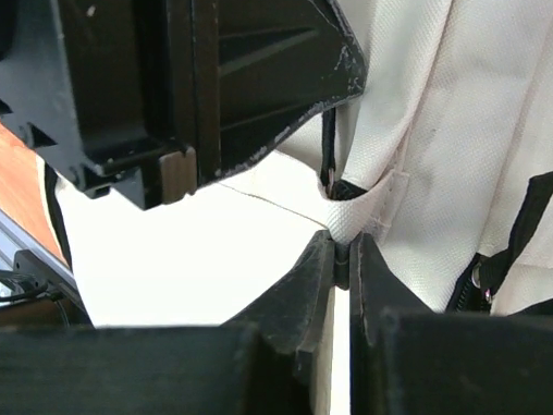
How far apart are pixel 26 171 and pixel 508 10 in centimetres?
47.3

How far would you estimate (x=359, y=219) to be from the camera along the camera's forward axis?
13.5cm

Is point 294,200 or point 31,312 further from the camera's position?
point 31,312

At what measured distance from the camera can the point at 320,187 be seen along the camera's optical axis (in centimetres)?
14.6

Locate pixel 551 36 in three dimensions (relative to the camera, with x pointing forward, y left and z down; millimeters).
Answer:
(126, -81, -51)

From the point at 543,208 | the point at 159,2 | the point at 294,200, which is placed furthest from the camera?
the point at 294,200

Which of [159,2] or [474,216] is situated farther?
[474,216]

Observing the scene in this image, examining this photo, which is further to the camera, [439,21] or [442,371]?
[439,21]

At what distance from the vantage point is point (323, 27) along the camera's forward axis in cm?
11.9

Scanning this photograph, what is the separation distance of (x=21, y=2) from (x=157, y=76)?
0.065 feet

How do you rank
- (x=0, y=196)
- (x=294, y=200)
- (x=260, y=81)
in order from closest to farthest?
1. (x=260, y=81)
2. (x=294, y=200)
3. (x=0, y=196)

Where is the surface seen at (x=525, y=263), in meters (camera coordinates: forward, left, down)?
(0.143, -0.081, 0.018)

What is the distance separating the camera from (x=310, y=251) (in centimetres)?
12.6

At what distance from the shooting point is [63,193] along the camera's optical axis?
1.024 feet

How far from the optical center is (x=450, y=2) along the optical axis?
0.12 metres

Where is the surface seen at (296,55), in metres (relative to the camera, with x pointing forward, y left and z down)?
(0.115, -0.005, -0.038)

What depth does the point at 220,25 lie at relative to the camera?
98 millimetres

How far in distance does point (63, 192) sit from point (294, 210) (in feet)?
0.68

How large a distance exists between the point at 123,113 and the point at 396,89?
8.5cm

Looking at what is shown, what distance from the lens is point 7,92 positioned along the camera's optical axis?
0.288ft

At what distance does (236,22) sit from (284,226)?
79 mm

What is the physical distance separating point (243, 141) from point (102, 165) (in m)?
0.04

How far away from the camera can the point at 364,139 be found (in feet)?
0.43
